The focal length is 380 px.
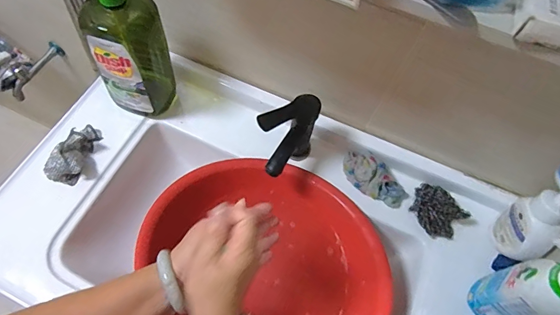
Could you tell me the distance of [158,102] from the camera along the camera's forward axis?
68.9cm

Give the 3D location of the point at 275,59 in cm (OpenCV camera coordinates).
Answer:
(-0.9, -18.2, 69.8)

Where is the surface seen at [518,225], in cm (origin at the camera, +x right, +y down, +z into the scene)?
(34.8, 9.9, 58.5)

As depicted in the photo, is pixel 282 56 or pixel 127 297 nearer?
pixel 127 297

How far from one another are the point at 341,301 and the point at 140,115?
1.578ft

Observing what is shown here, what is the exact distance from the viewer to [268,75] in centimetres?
71.6

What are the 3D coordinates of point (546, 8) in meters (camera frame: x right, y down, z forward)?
(0.223, -0.125, 0.332)

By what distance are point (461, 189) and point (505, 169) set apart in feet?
0.234

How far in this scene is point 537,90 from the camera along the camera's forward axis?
23.27 inches

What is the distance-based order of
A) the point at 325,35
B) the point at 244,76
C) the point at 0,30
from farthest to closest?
the point at 0,30, the point at 244,76, the point at 325,35

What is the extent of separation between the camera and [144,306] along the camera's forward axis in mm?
397

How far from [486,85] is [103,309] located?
2.011ft

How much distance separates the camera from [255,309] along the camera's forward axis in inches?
23.66

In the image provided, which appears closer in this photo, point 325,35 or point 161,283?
point 161,283

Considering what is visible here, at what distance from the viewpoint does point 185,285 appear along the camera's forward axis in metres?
0.393

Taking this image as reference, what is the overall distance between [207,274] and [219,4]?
463 millimetres

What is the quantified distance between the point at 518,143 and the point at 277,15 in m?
0.441

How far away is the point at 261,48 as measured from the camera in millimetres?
691

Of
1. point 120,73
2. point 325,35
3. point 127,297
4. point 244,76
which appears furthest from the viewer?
point 244,76

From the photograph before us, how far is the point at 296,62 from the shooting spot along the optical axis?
27.27 inches

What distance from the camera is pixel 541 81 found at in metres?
0.585

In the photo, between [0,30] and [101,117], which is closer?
[101,117]

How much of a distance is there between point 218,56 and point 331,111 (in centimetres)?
23.4
